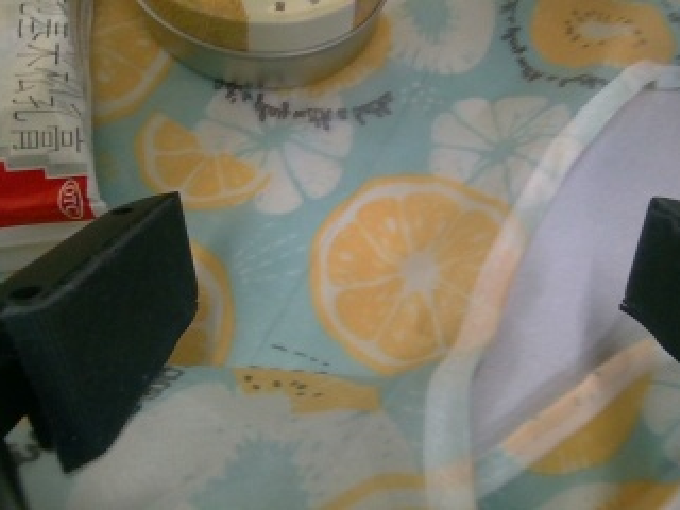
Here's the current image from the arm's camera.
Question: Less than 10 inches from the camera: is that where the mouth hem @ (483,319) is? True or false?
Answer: true

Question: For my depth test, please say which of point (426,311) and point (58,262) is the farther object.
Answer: point (426,311)

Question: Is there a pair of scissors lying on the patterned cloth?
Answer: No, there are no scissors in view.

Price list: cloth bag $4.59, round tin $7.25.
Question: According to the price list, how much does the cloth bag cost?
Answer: It costs $4.59.

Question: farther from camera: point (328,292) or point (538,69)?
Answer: point (538,69)

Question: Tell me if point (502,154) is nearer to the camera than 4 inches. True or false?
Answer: false

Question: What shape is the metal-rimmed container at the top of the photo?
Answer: It looks round, with a curved metal rim.

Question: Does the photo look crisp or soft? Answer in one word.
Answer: Soft

